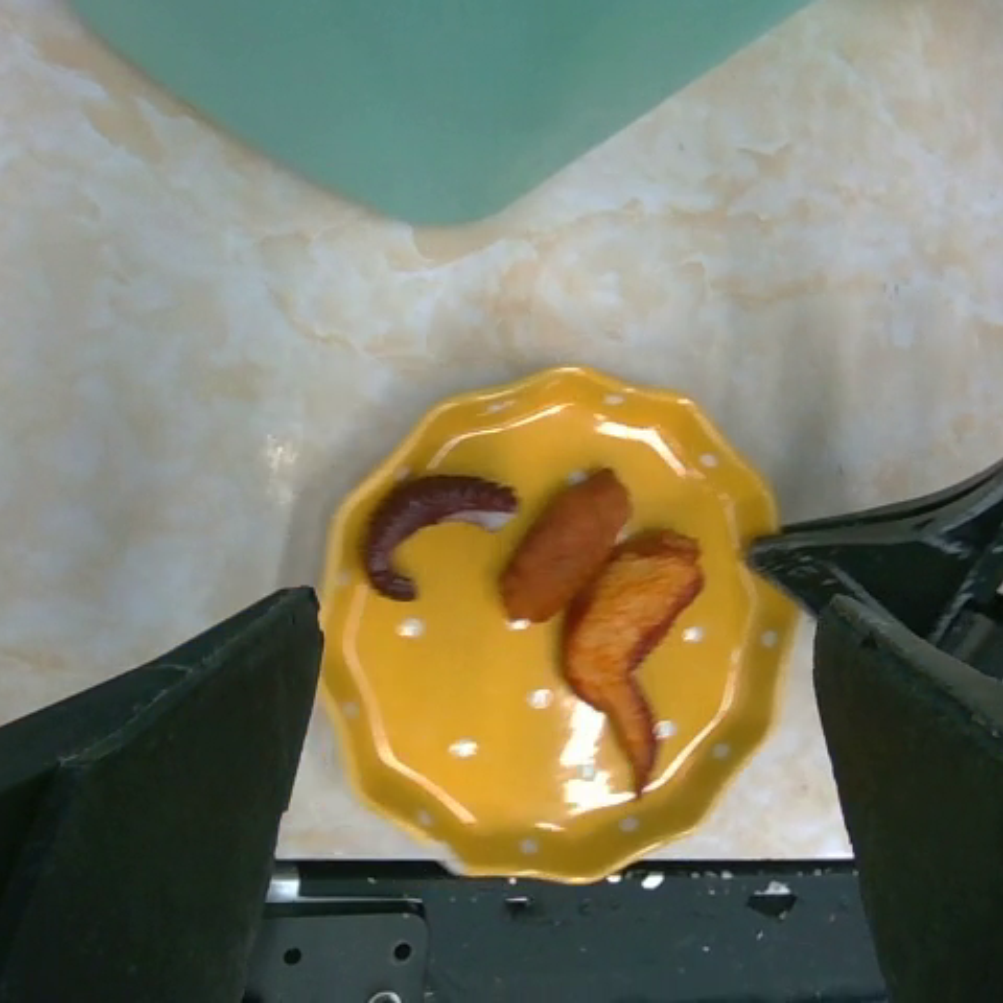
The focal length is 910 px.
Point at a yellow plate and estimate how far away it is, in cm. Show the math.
Position in the image: (485, 761)
Edges: (553, 878), (565, 368)
Apparent span = sqrt((565 - 553)**2 + (878 - 368)**2) = 510 px
Real span ~ 19.7 cm
Distance from the camera = focal length * real span / apparent span = 910 * 19.7 / 510 = 35.2 cm
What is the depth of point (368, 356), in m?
0.33
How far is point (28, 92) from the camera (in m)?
0.29
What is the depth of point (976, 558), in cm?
30.0
